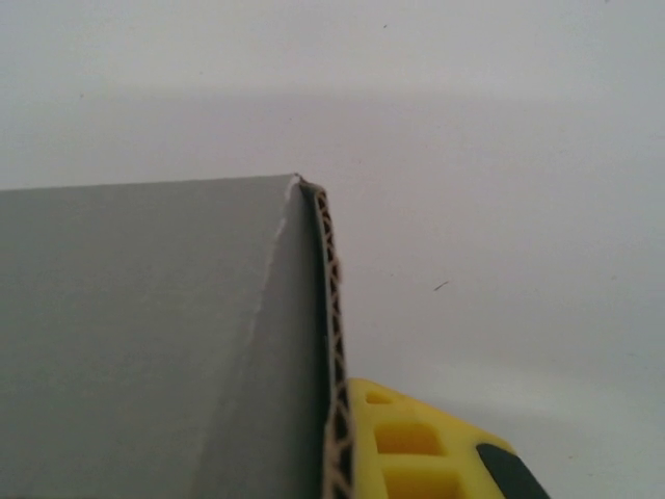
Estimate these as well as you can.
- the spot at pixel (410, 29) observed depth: 243 millimeters
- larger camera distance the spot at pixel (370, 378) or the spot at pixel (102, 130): The spot at pixel (102, 130)
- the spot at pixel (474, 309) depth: 186 millimeters
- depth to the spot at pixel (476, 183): 206 millimeters
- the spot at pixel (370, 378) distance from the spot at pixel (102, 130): 217 millimeters
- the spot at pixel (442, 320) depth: 187 millimeters
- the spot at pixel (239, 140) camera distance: 233 millimeters
